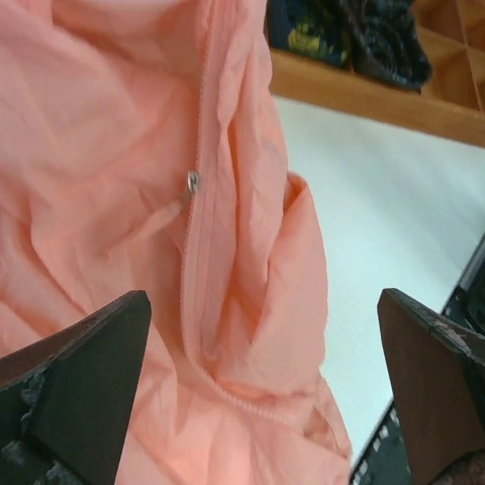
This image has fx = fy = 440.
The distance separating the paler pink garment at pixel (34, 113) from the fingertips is 16 cm.
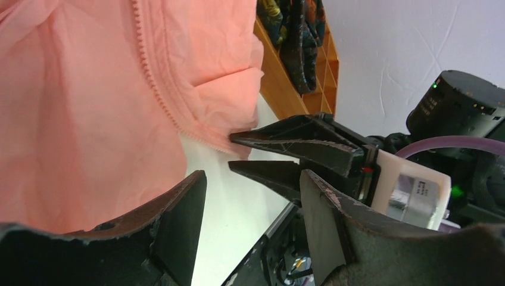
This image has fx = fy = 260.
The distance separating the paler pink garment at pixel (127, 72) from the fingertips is 10 cm.
